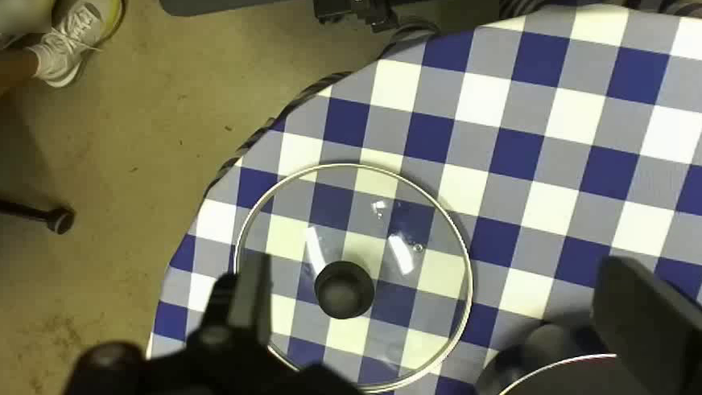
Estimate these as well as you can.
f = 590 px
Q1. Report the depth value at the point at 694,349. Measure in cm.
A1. 12.6

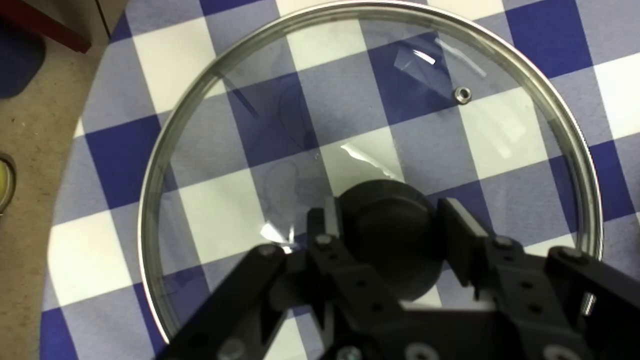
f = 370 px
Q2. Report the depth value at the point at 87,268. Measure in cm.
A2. 20.4

